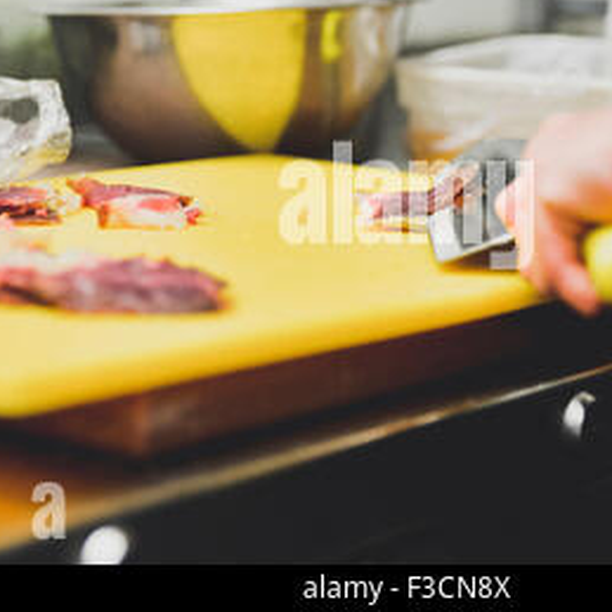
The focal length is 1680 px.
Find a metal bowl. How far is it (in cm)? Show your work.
Pixel: (228, 69)
Edge pixels: (62, 79), (393, 60)
Apparent size = √((393 − 62)² + (79 − 60)²) = 332 px
Physical size ≈ 27.5 cm
Distance = focal length × physical size ÷ apparent size = 1680 × 27.5 ÷ 332 = 139.2 cm
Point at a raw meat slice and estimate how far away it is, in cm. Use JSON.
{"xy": [79, 282], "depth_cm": 99.9}
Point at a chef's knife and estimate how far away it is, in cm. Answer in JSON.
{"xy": [601, 249], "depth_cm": 101.1}
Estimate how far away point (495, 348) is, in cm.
108.9
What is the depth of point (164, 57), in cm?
135.4
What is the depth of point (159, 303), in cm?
98.7
